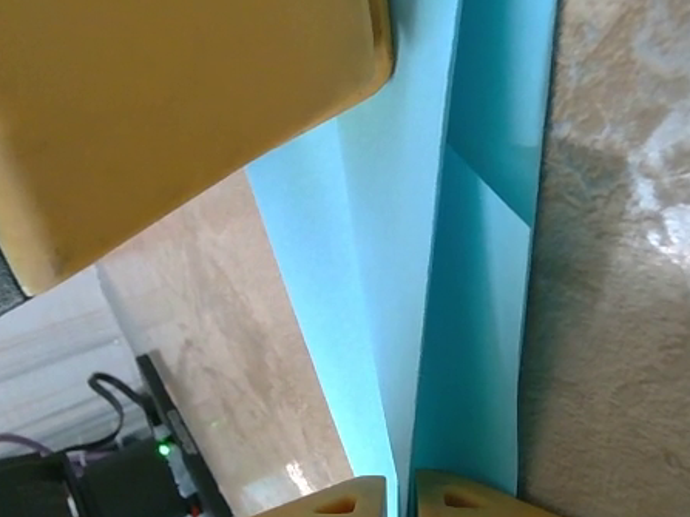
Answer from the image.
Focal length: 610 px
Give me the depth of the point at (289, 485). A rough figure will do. 21 centimeters
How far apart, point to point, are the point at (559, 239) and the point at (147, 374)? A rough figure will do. 46 centimeters
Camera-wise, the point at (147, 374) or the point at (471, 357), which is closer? the point at (471, 357)
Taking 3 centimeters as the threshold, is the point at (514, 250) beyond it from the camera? yes
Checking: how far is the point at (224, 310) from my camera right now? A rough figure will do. 20 centimeters
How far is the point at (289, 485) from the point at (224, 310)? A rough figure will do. 6 centimeters
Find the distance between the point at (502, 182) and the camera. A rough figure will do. 6 centimeters
